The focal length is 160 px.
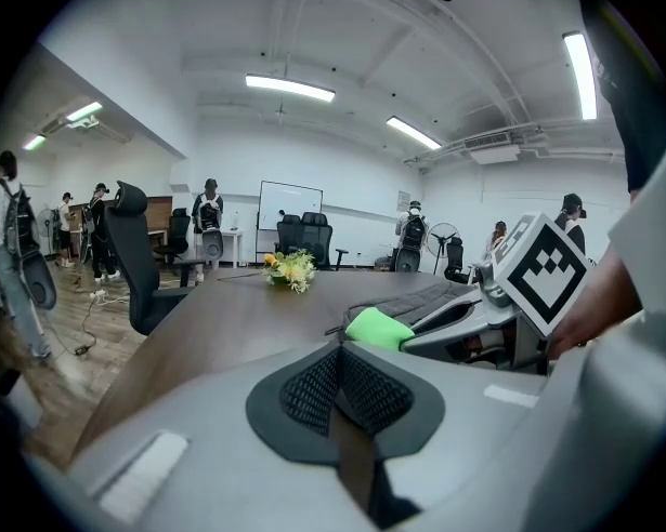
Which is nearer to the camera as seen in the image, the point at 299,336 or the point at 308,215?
the point at 299,336

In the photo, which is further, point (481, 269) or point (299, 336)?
point (299, 336)

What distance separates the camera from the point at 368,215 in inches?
148.87

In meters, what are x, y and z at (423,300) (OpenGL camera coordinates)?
(0.228, -0.087, -0.372)

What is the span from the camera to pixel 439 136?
2.471m

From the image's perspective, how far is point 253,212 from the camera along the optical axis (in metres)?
2.985

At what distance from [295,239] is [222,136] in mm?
2734

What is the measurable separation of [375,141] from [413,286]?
3799 millimetres

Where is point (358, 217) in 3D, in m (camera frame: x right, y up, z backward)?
(0.609, 1.138, -3.707)

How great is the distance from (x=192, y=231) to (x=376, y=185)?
4072 mm

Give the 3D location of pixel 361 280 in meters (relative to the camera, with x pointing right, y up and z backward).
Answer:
(0.118, -0.062, -0.675)

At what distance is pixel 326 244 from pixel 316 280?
1.485 metres

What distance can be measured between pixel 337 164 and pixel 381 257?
2.540 metres

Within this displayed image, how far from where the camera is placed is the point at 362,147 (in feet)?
10.660

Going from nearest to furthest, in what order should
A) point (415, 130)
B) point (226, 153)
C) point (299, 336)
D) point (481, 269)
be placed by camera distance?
point (481, 269) → point (299, 336) → point (415, 130) → point (226, 153)

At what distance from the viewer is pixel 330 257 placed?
3725 mm

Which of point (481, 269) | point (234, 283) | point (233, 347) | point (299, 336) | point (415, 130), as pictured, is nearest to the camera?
point (481, 269)

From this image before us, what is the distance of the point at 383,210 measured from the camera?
384.2cm

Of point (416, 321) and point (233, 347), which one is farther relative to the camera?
point (416, 321)

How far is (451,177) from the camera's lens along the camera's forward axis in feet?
10.417

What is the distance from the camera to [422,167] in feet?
12.381

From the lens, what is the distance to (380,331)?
6.94 inches

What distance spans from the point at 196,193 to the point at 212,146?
0.946 m
